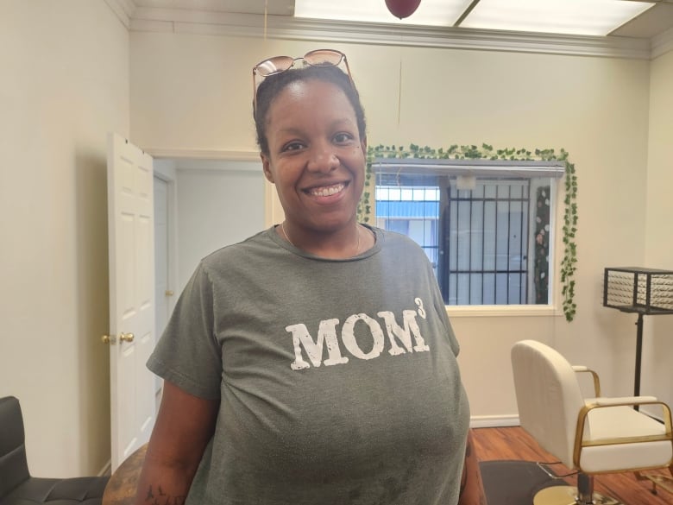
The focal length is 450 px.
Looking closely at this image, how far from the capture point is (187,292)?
0.63 m

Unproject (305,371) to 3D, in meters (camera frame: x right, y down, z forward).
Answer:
(-0.04, 0.15, 0.57)

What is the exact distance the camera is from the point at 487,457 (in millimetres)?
2656

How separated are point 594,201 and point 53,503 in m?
3.40

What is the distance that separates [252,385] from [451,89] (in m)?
2.83

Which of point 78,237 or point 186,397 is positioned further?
point 78,237

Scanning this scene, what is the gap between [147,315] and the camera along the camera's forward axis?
264 cm

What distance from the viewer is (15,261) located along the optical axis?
1.61 meters

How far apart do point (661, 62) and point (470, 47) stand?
1.33 m

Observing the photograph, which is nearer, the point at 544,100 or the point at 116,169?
the point at 116,169

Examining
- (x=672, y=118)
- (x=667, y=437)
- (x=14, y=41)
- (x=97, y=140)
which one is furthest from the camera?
(x=672, y=118)

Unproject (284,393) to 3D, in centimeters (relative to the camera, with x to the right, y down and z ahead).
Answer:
(-6, 18, 56)

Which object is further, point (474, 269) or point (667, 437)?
point (474, 269)

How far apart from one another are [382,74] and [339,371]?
8.71 ft

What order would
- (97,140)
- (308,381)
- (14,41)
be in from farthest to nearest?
1. (97,140)
2. (14,41)
3. (308,381)

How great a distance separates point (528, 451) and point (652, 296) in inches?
47.7

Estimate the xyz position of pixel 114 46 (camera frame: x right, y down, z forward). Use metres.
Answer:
(-1.22, -1.13, 2.48)

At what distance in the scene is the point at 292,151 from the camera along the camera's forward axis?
1.90 ft

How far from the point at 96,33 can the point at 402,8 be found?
1890mm

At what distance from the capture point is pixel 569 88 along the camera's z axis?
10.1 feet

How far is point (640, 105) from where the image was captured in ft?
10.4

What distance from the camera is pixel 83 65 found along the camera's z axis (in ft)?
7.02

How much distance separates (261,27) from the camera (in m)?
2.70
